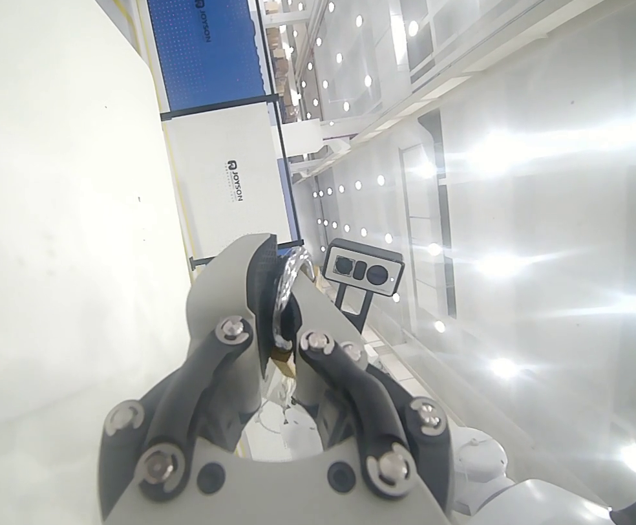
* **the spot at pixel x=26, y=278 distance to camera:** 0.6 ft.
* **the spot at pixel x=393, y=194 to the spot at pixel x=83, y=242 dist:** 19.8 ft.
* **nearer to lens (the spot at pixel x=405, y=174 / the spot at pixel x=124, y=57):** The spot at pixel x=124, y=57.
* **the spot at pixel x=110, y=14 depth (from camera):** 6.6 ft.
* **the spot at pixel x=499, y=33 z distance from camera:** 11.1 ft.
* **range to the spot at pixel x=393, y=194:** 19.5 ft.
* **the spot at pixel x=83, y=242 camera depth:** 0.9 ft.
